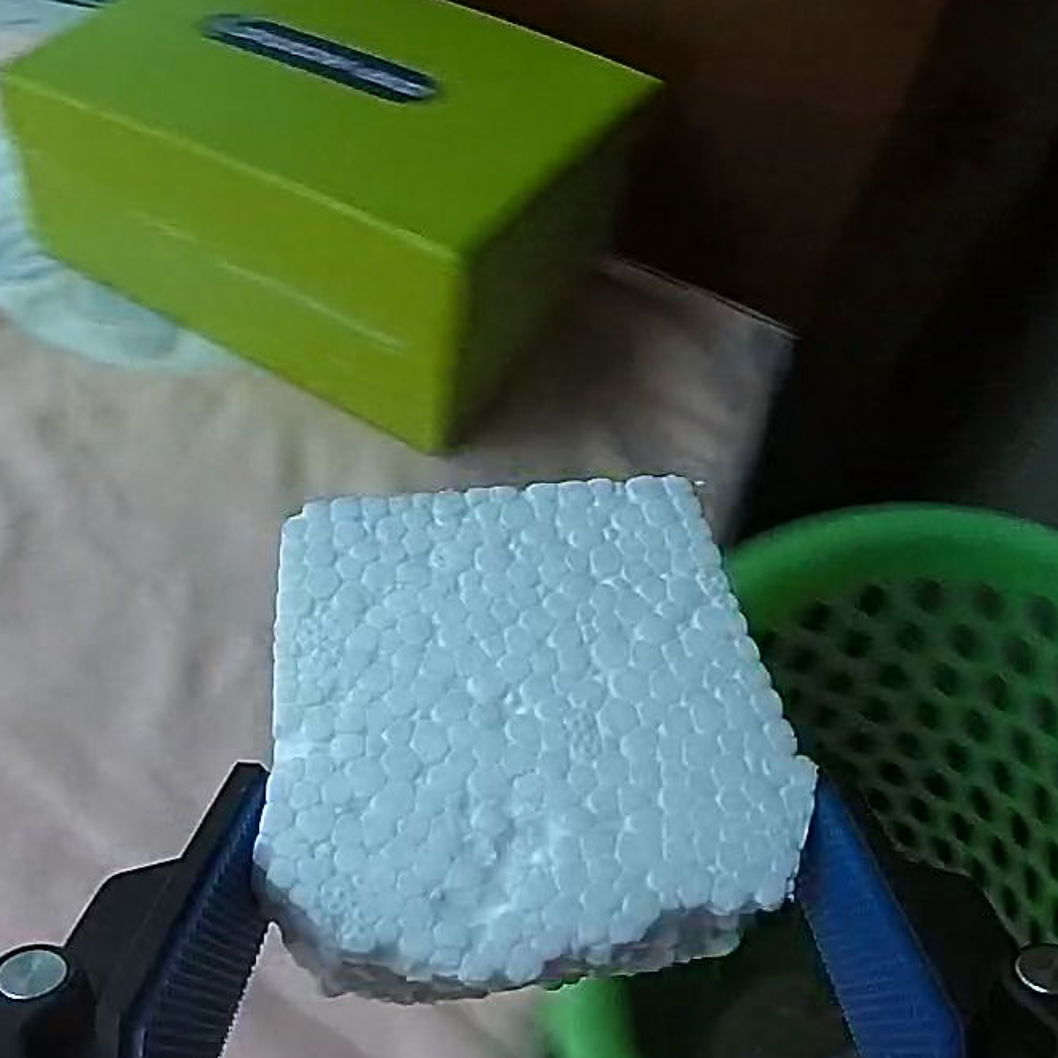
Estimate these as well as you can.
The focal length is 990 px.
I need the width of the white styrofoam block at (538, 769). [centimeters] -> 5.8 cm
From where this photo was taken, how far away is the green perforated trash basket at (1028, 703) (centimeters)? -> 33.2 cm
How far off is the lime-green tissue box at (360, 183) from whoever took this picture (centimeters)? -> 26.8 cm
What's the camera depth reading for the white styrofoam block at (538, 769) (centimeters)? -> 10.5 cm
